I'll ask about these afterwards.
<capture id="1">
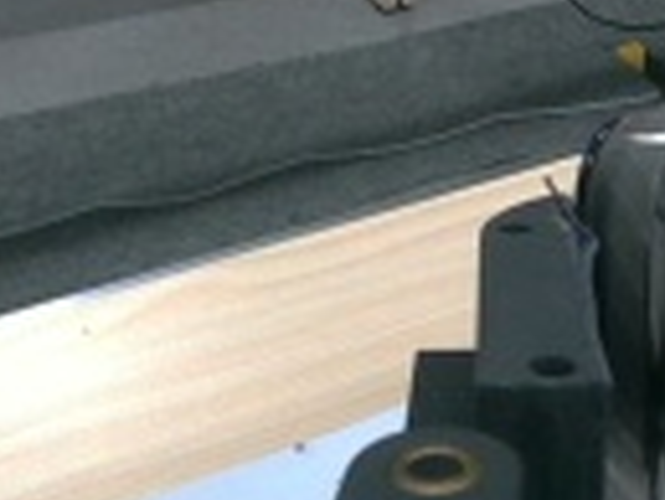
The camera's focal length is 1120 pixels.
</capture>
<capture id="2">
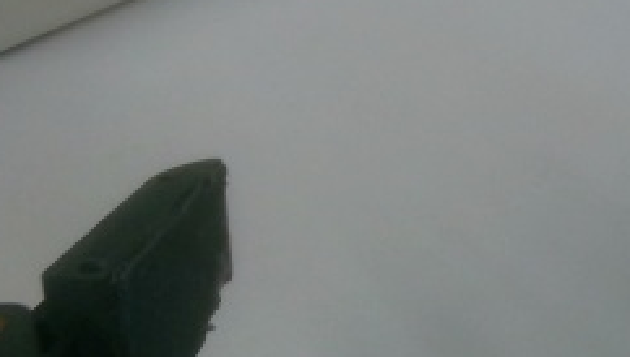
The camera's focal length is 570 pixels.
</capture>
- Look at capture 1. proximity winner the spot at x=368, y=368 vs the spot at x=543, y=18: the spot at x=368, y=368
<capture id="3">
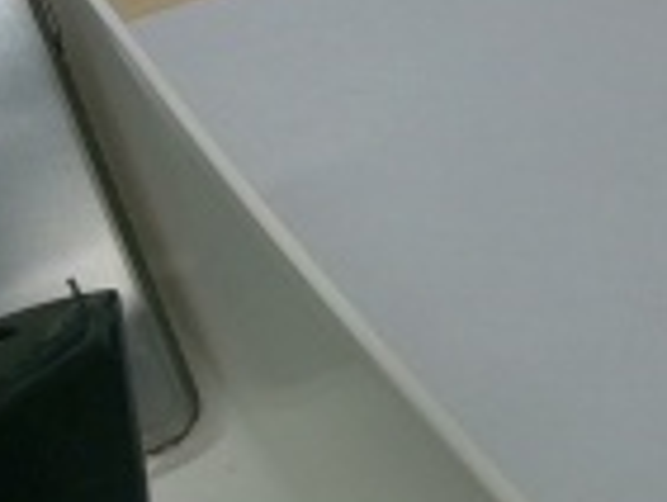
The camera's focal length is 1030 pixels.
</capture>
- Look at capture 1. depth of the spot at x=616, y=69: 1.64 m
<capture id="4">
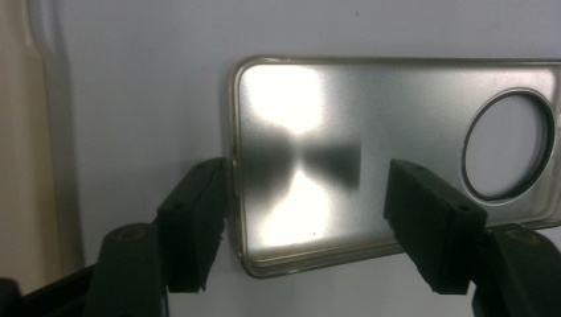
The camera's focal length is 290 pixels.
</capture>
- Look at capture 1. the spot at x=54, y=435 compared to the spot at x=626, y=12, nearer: the spot at x=54, y=435
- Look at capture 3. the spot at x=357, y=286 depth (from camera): 0.30 m
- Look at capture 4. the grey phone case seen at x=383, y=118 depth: 0.12 m
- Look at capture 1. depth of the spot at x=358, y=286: 0.39 m
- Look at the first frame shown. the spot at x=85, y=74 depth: 1.65 m
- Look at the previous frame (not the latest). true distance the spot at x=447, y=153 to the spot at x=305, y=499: 0.15 m
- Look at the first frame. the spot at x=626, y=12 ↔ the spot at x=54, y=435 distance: 1.59 m
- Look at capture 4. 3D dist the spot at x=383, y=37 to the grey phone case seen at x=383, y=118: 0.03 m
